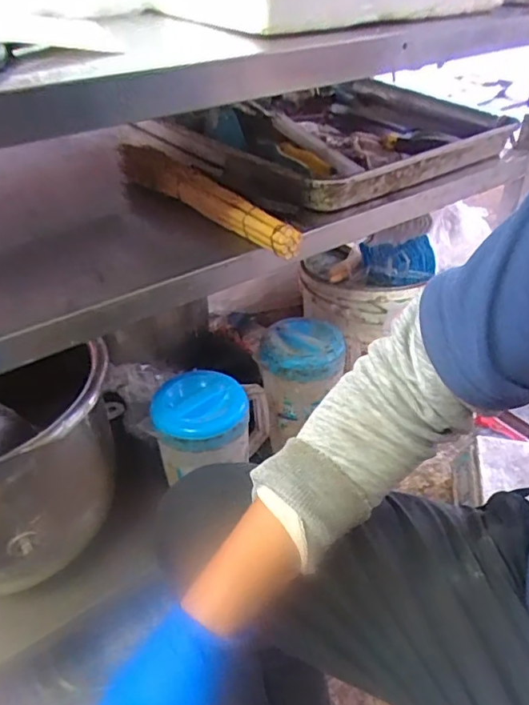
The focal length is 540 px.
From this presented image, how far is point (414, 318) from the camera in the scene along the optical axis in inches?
15.81

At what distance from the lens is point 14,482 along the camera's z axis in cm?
54.1

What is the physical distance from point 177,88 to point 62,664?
78.1cm

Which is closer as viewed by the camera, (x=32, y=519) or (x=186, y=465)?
(x=32, y=519)

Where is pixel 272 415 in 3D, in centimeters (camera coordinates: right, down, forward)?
(1.3, 10.0, 83.7)

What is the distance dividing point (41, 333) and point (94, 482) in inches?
9.65

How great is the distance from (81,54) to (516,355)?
1.298ft

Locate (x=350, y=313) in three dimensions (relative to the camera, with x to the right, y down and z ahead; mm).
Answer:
(136, -59, 855)

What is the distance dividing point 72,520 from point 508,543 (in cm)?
47.8

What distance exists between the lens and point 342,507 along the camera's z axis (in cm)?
37.3

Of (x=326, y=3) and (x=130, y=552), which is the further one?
(x=130, y=552)

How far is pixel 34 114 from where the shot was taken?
0.366 meters

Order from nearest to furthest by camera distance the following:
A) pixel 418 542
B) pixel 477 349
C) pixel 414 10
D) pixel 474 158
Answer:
pixel 477 349, pixel 418 542, pixel 414 10, pixel 474 158

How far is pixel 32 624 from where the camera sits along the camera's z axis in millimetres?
675

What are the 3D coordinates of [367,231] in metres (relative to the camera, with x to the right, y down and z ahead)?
(0.129, -0.149, 0.689)

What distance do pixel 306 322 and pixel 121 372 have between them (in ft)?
0.929

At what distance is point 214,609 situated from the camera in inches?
13.28

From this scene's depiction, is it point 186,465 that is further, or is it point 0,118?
point 186,465

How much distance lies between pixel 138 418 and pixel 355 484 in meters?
0.507

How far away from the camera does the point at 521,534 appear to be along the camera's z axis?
1.497 ft

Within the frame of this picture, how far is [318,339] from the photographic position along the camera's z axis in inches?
31.62

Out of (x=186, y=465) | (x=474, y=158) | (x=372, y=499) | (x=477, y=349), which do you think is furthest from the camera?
(x=474, y=158)

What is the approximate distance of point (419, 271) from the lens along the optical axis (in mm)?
824
